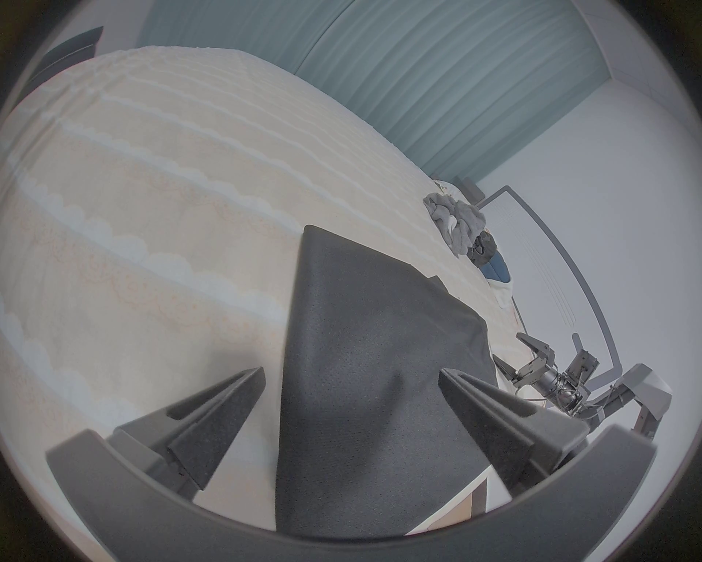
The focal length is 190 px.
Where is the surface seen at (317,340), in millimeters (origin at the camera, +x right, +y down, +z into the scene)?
(-19, 34, 104)

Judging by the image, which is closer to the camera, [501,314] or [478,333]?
[478,333]

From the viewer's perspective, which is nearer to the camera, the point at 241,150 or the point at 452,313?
the point at 241,150

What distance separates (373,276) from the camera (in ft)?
0.514

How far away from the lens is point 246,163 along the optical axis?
0.484ft

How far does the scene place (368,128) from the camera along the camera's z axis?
779 millimetres

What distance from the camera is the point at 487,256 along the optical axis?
590 millimetres

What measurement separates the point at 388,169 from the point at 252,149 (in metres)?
0.417

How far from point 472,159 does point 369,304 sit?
1886 mm

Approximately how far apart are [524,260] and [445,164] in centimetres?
101.6

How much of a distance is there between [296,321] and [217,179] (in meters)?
0.128

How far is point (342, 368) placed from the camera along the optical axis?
0.342ft

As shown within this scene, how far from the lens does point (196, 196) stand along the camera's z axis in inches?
4.06

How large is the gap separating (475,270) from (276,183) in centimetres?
64.2

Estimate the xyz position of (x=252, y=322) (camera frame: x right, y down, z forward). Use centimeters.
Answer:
(-5.3, 2.2, 9.5)

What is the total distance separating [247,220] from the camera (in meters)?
0.123

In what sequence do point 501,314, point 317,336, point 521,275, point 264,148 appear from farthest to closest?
point 521,275 > point 501,314 > point 264,148 > point 317,336

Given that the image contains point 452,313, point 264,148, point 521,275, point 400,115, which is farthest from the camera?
point 400,115

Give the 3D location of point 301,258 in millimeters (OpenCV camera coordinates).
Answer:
(-34, -16, 130)

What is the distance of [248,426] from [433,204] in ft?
1.996

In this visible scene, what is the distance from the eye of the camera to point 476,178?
1.428 metres

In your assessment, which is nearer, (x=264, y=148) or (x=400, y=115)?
(x=264, y=148)

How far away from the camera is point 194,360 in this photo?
6.8 centimetres
